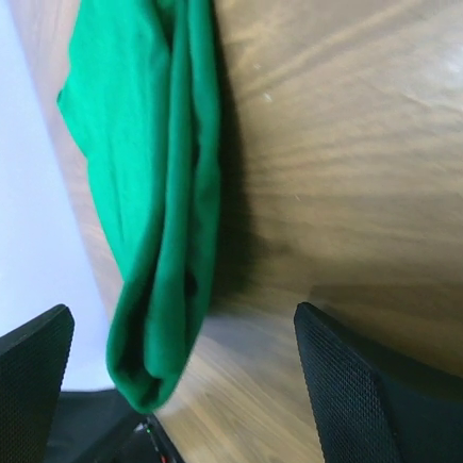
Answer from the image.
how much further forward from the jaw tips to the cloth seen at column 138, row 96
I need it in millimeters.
around 87 millimeters
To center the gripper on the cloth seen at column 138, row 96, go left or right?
left
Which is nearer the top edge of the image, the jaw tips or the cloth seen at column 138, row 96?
the cloth seen at column 138, row 96
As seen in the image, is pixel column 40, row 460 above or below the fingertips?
below
